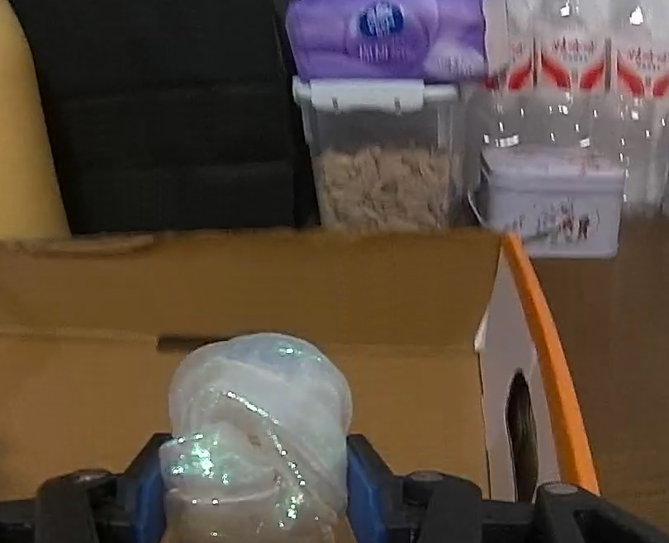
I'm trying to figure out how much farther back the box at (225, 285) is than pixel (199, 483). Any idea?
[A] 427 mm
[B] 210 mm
B

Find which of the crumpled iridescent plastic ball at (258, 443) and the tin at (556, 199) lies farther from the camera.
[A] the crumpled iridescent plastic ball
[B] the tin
B

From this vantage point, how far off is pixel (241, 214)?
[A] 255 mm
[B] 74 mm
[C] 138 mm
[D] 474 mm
D

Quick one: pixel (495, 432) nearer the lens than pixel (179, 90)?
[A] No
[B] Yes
B

